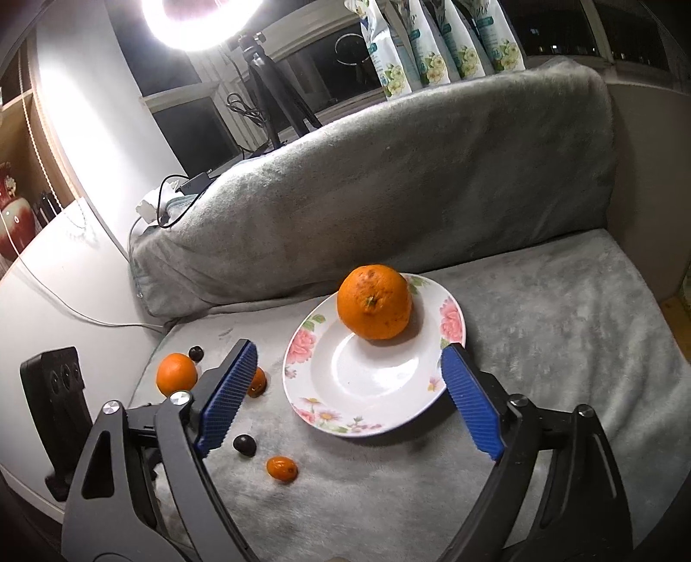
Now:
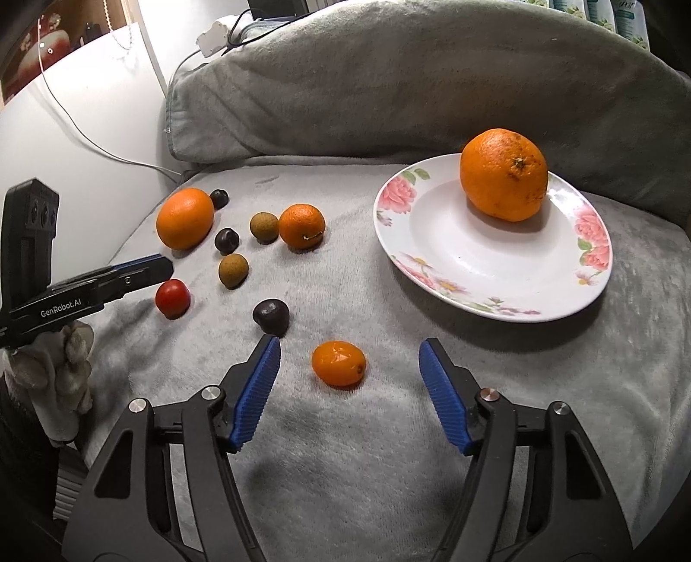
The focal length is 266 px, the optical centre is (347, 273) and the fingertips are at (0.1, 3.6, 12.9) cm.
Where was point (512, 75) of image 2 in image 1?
[364, 203]
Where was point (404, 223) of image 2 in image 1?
[306, 369]
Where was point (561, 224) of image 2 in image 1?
[431, 326]
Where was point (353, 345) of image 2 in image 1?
[286, 457]
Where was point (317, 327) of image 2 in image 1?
[270, 446]
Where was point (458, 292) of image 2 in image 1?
[332, 419]
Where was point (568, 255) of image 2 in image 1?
[430, 358]
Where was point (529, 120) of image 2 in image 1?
[398, 228]
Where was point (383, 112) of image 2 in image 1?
[284, 267]
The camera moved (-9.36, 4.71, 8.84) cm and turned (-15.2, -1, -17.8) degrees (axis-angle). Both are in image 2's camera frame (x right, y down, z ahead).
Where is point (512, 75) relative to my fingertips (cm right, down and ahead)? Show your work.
Same point in image 1: (364, 203)
Lens distortion: too large to triangulate
Estimated depth ≈ 15.3 cm
Right of the camera ≈ 14.9 cm
Down from the camera ≈ -17.7 cm
Offset = (right, down, depth) - fingertips = (14.9, -17.7, 15.3) - (0.1, 3.6, 12.9) = (14.8, -21.3, 2.4) cm
Would the fingertips close on that exact spot? no
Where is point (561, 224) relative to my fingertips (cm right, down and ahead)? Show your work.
Same point in image 1: (431, 326)
Lens distortion: too large to triangulate
Estimated depth ≈ 15.6 cm
Right of the camera ≈ 16.8 cm
Down from the camera ≈ -3.9 cm
Offset = (right, down, depth) - fingertips = (16.8, -3.9, 15.6) - (0.1, 3.6, 12.9) = (16.7, -7.5, 2.7) cm
Would the fingertips close on that exact spot? no
